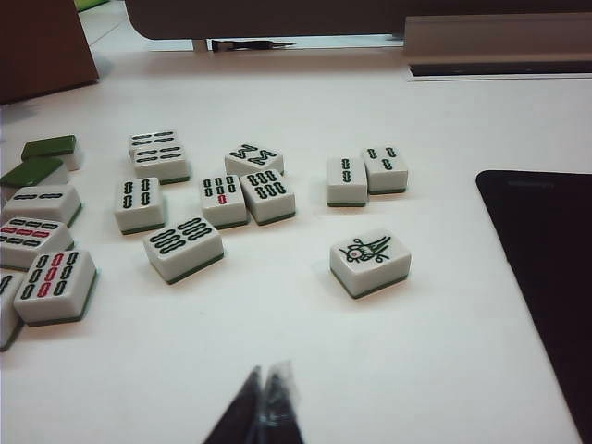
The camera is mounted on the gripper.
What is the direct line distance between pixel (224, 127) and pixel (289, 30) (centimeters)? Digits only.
28.5

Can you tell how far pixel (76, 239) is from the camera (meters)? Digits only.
0.321

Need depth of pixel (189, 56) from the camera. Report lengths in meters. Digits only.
0.676

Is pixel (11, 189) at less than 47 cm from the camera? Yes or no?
yes

